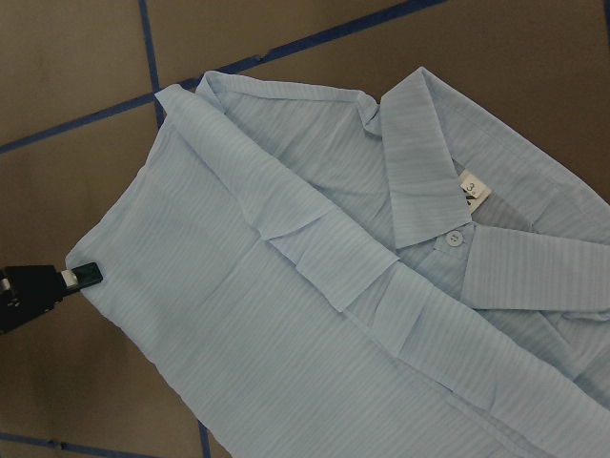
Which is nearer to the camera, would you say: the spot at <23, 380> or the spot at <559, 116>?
spot at <559, 116>

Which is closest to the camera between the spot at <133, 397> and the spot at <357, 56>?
spot at <357, 56>

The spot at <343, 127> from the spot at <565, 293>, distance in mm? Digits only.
205

